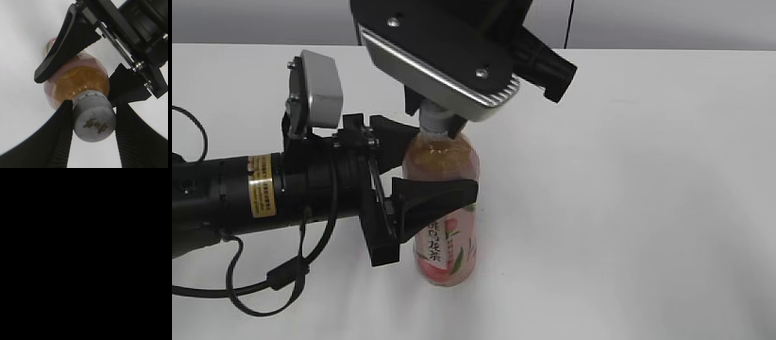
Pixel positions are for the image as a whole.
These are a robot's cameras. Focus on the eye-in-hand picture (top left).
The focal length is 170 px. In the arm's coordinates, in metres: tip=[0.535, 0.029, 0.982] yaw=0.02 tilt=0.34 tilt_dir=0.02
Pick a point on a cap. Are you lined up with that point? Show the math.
Cap: pixel (94, 120)
Spot straight below the gripper: (95, 113)
Gap right in the picture: about -0.004 m
Gap up in the picture: about 0.002 m
Picture right, in the arm's axes = (cos(yaw), sin(yaw)) = (cos(0.02), sin(0.02)) = (1.000, 0.020)
Picture up, in the arm's axes = (-sin(yaw), cos(yaw)) = (-0.020, 1.000)
Move = gap right * picture right + gap up * picture up = -0.004 * (1.000, 0.020) + 0.002 * (-0.020, 1.000) = (-0.004, 0.002) m
Target = tip + move = (0.535, 0.029) + (-0.004, 0.002) = (0.531, 0.031) m
Distance to move = sqrt((-0.004)^2 + 0.002^2) = 0.004 m
Lined up (within 0.02 m)? 0.004 < 0.02, so yes
